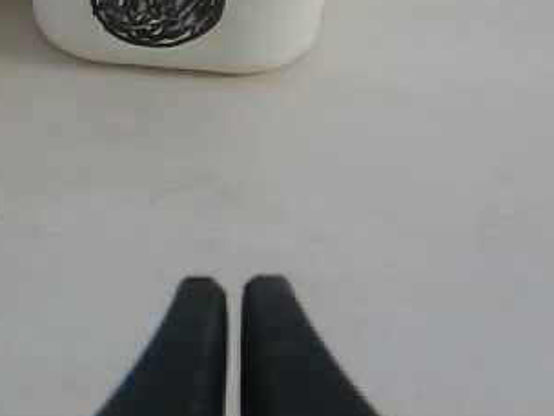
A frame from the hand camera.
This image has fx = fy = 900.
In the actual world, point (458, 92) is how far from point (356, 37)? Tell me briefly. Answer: Approximately 7.0 centimeters.
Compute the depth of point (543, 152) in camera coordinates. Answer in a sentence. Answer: It's roughly 44.4 centimeters from the lens.
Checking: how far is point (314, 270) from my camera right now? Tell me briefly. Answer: Depth: 37.4 centimeters.
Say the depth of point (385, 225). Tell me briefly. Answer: Roughly 39.7 centimeters.
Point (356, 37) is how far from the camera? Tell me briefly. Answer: 51.0 centimeters or so.
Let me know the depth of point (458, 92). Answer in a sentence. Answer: That's 47.7 centimeters.
